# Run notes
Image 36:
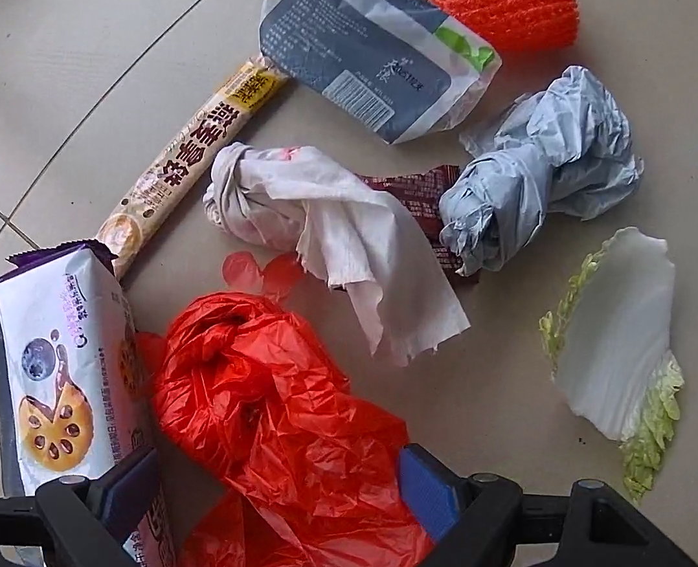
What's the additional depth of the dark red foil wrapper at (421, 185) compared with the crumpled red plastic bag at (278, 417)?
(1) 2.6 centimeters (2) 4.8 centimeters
2

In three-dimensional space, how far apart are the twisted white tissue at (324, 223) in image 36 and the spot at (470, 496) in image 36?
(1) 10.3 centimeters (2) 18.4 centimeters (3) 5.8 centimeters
1

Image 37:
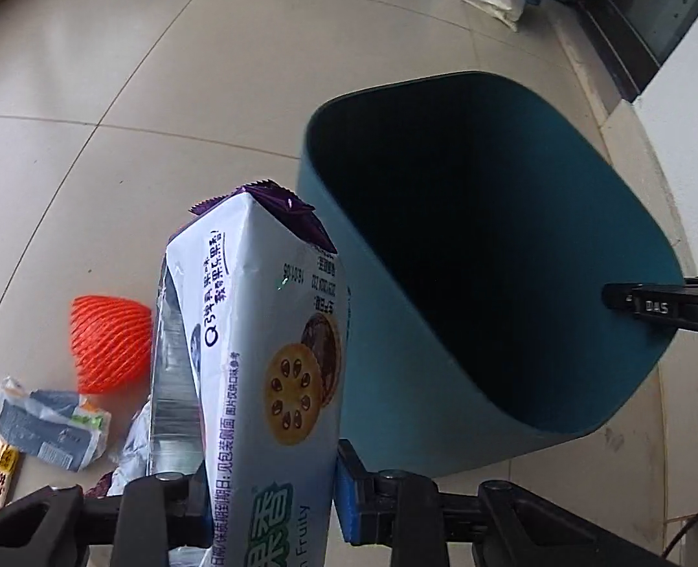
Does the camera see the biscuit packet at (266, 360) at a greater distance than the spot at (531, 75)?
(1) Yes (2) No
2

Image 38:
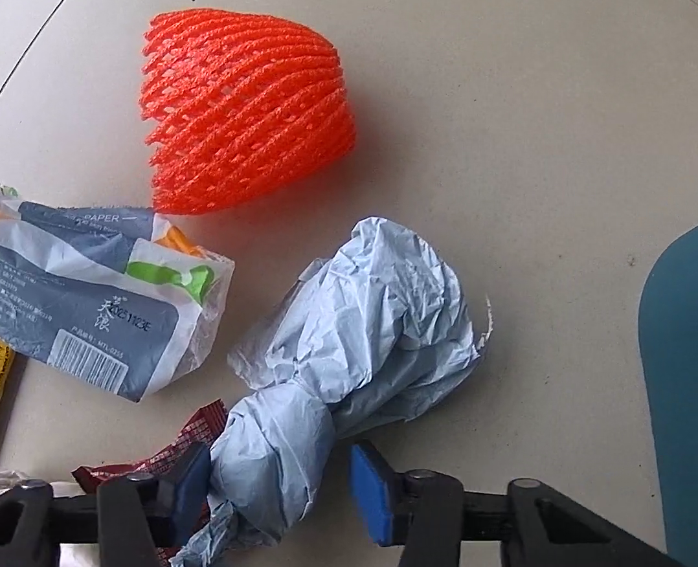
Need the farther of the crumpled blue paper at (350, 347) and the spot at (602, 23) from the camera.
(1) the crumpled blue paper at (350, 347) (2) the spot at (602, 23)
2

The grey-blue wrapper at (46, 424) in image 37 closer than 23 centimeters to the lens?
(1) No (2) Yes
1

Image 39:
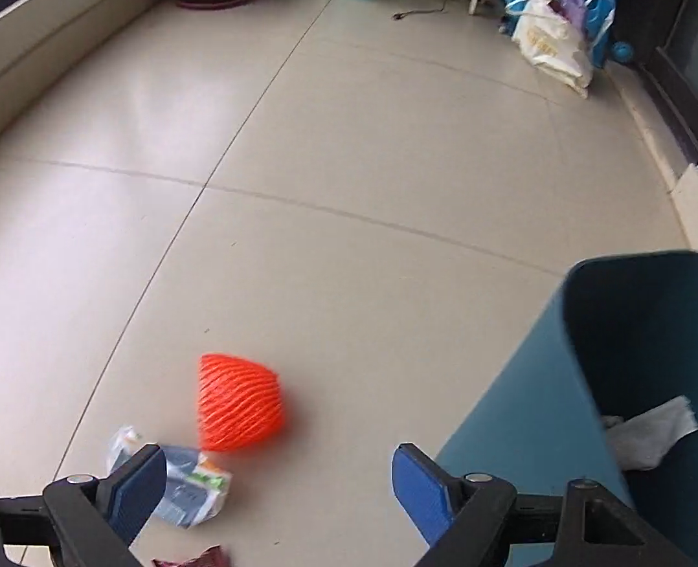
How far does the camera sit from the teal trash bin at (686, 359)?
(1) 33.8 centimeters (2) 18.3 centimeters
1

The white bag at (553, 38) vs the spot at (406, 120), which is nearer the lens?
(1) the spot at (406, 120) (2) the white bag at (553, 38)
1

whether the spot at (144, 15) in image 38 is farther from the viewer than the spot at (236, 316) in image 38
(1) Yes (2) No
1

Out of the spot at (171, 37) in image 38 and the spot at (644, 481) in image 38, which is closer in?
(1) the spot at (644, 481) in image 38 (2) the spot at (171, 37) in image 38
2

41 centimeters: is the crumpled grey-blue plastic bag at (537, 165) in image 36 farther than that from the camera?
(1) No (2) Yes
1

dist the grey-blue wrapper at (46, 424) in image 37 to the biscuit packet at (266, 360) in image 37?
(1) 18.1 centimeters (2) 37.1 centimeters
2

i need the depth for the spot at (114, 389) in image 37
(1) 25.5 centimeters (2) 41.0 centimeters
2

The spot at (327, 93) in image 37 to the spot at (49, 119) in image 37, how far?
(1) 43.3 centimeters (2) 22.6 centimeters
1

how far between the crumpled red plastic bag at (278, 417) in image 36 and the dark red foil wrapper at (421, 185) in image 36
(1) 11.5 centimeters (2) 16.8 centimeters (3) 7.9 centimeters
1

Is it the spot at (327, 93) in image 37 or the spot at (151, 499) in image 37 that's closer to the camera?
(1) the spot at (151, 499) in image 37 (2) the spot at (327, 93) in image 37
1

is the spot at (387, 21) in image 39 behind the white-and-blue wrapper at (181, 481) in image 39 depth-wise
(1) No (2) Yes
2

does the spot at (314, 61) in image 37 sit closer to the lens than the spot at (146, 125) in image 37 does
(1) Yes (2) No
2

